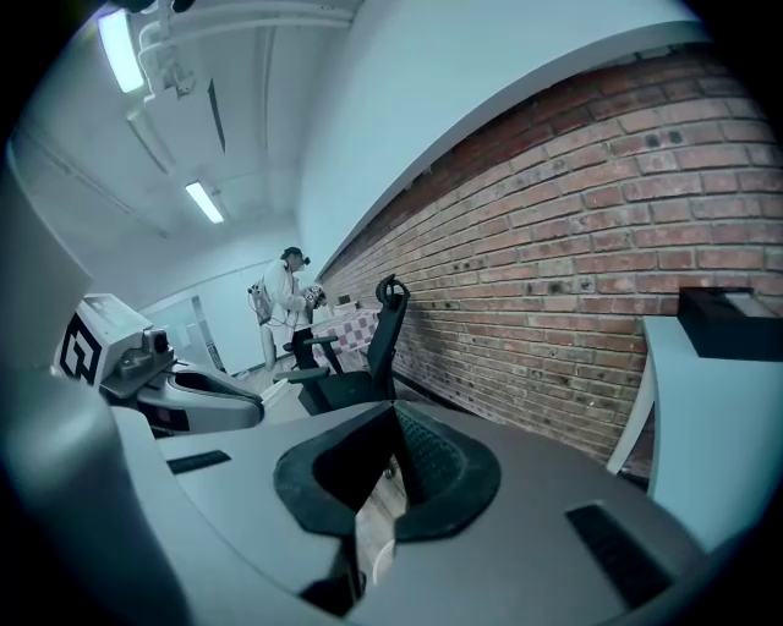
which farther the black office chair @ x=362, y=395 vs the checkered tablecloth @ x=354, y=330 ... the checkered tablecloth
